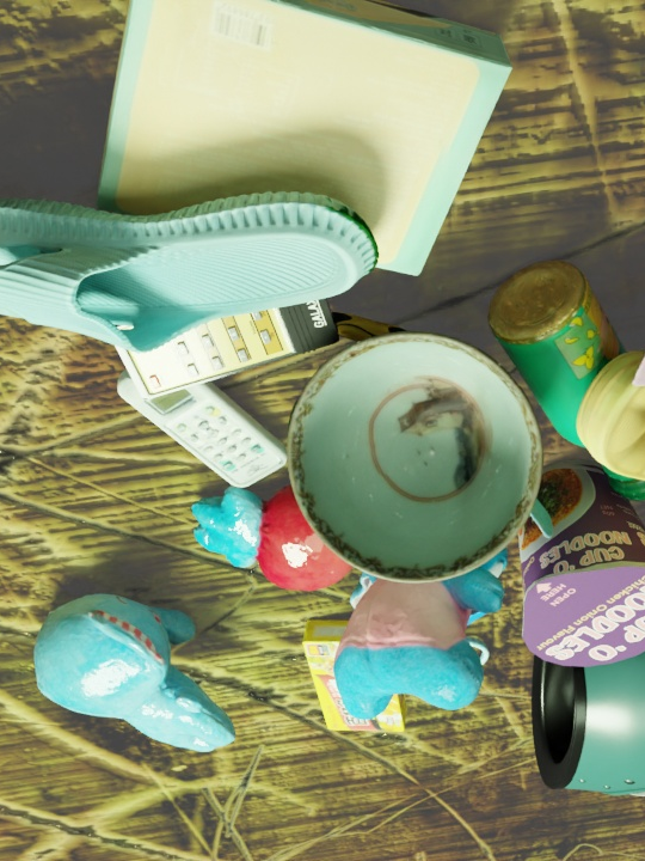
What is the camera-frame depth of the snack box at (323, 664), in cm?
99.7
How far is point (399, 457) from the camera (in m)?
0.668
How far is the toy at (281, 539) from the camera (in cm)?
83.0
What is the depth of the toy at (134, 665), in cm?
89.3
